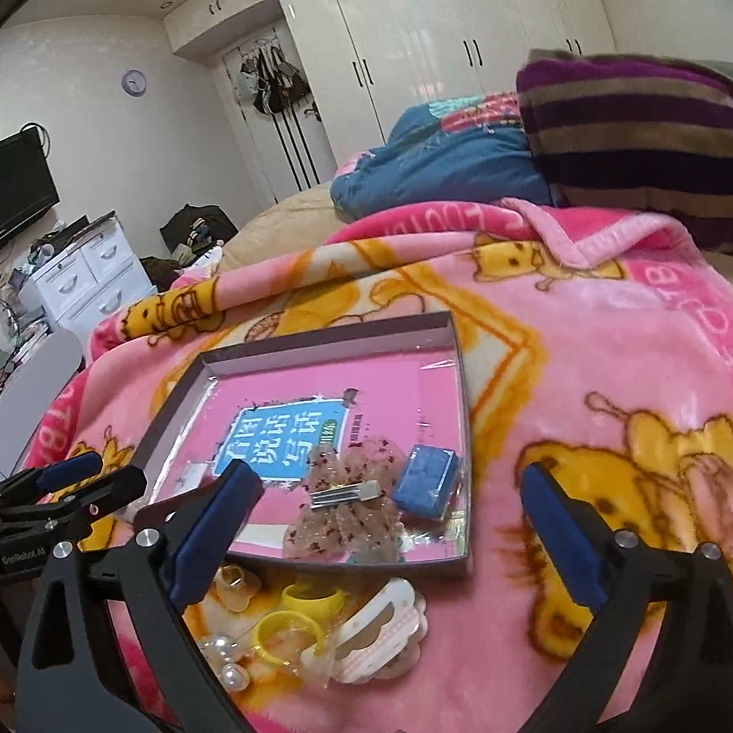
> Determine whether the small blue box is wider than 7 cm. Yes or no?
No
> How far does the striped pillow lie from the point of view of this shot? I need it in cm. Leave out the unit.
32.8
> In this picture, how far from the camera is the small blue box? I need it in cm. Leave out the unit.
20.1
